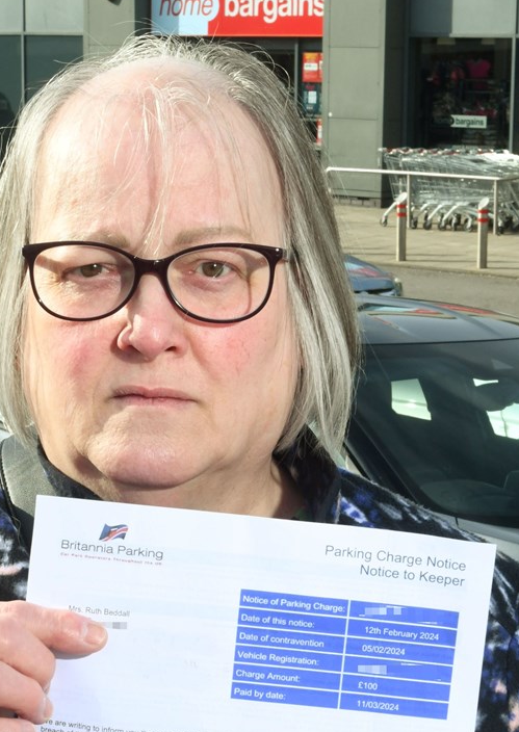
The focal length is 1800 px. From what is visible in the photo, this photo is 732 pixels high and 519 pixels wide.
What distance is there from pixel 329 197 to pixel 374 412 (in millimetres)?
3675

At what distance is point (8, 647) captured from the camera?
1.42 metres

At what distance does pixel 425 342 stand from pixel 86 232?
431cm

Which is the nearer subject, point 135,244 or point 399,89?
point 135,244

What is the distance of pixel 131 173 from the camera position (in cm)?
173

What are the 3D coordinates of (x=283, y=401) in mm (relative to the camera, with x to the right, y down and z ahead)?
(24, 36, 1813)

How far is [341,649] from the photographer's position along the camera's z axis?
58.9 inches

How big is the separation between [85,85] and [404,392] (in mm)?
3889

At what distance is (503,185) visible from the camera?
1056 inches

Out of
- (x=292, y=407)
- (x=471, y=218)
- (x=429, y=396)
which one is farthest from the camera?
(x=471, y=218)

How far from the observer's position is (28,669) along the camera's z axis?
1417mm

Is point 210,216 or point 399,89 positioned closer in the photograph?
point 210,216

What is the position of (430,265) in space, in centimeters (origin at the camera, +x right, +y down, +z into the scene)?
(217, -127, 2320)

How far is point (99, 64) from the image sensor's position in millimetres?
1882

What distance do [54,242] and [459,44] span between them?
29333 millimetres

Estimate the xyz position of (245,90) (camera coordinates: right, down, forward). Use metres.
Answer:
(-0.01, -0.28, 1.84)

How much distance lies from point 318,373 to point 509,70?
93.2 ft

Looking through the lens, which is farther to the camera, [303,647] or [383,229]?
[383,229]

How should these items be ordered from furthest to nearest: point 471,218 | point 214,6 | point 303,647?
point 214,6, point 471,218, point 303,647

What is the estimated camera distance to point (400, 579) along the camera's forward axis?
1506mm

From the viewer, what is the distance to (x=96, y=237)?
5.63ft

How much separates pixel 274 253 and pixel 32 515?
1.14 feet

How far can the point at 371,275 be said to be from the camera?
14.0m
